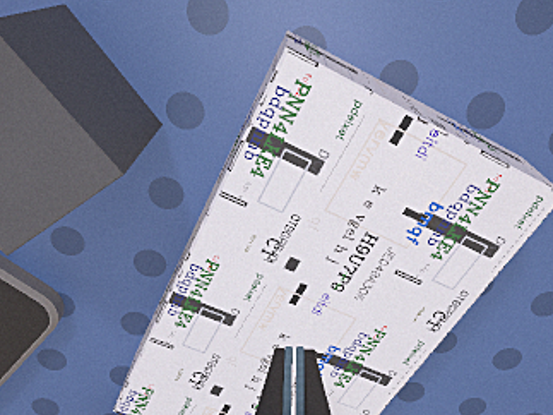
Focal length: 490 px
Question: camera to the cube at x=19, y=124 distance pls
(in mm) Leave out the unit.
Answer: 102

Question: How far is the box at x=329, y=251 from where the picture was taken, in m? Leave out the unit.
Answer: 0.125

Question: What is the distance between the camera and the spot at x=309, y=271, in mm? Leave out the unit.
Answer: 127

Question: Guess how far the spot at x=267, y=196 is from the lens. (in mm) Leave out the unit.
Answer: 118

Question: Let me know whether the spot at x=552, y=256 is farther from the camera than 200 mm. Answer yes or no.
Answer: no

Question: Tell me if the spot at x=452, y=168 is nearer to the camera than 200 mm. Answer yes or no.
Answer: yes

